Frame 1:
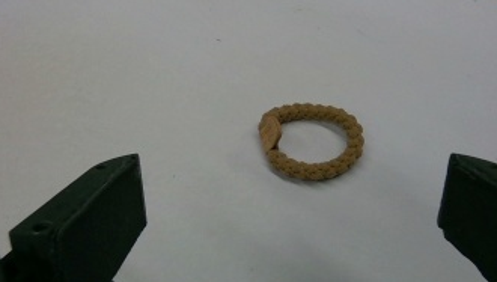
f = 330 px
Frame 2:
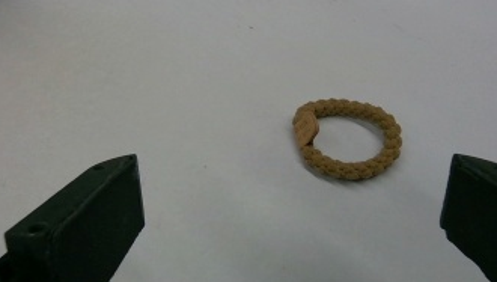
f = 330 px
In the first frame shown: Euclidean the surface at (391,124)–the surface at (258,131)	3.1 in
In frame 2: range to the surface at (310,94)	7.7 in
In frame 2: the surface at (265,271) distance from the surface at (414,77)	6.3 in
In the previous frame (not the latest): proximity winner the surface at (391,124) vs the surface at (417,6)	The surface at (391,124)
